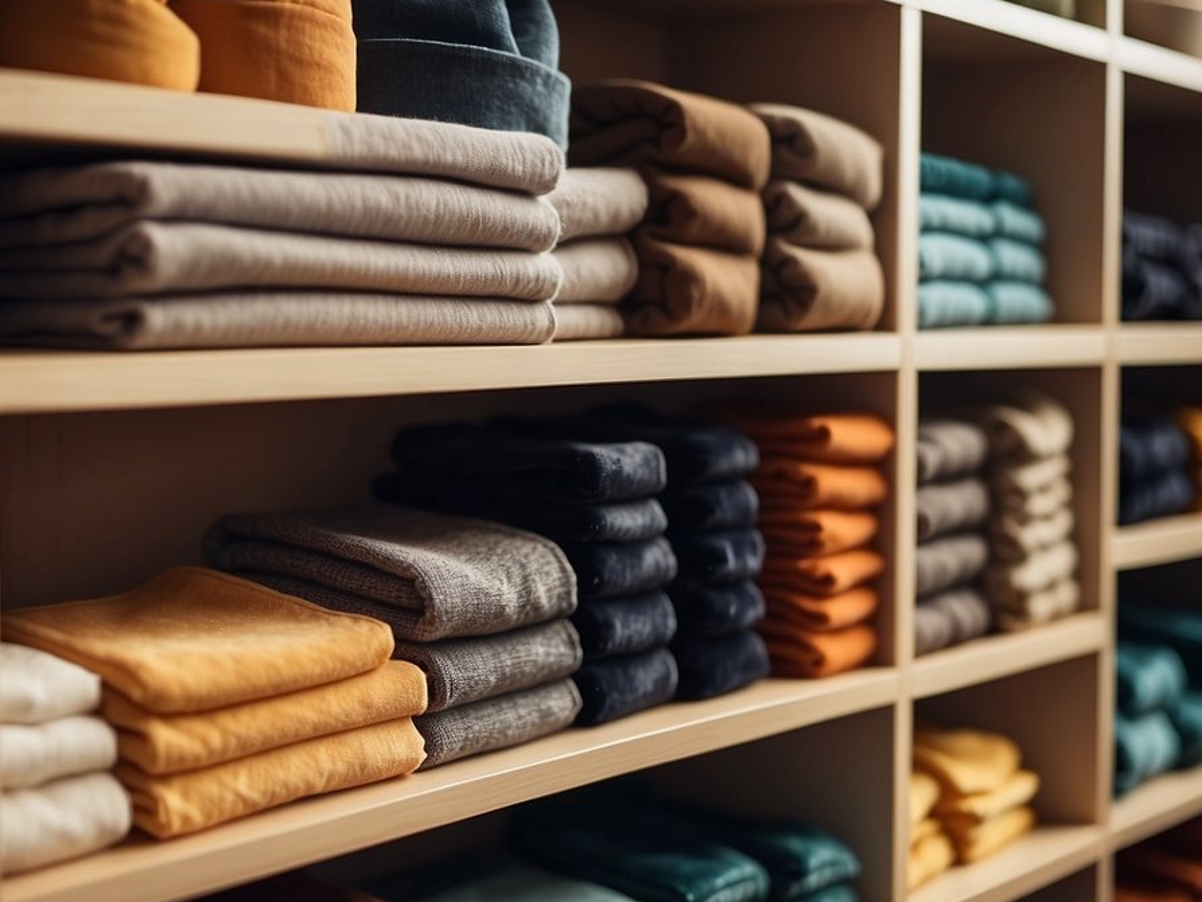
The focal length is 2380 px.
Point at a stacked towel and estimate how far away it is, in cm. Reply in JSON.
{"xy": [288, 247], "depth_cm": 170.5}
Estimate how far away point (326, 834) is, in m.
1.745
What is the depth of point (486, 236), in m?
1.842
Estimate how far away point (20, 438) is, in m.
1.930
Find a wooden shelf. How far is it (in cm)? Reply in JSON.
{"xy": [407, 368], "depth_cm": 179.1}
